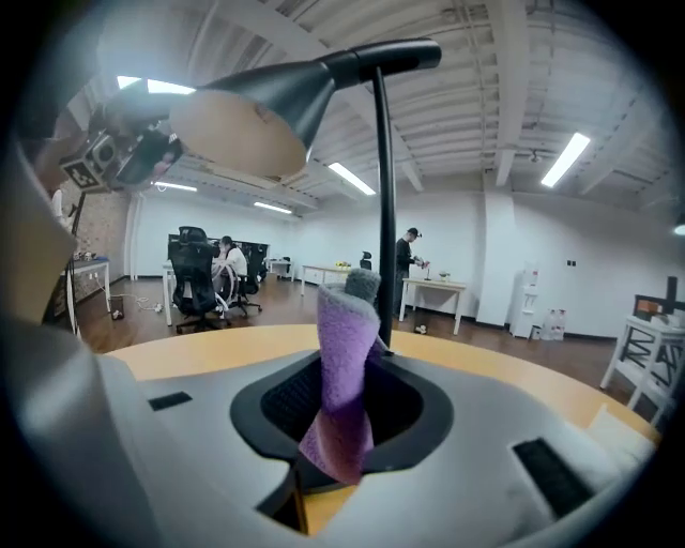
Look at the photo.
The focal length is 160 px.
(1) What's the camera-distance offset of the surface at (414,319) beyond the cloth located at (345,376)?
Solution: 2.60 meters
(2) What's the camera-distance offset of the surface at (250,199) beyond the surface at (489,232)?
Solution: 2.51 meters
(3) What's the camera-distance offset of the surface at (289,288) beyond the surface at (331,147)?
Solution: 2.01 meters
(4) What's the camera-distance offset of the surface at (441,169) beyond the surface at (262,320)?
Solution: 0.45 meters
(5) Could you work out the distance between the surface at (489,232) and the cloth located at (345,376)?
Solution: 3.31 meters
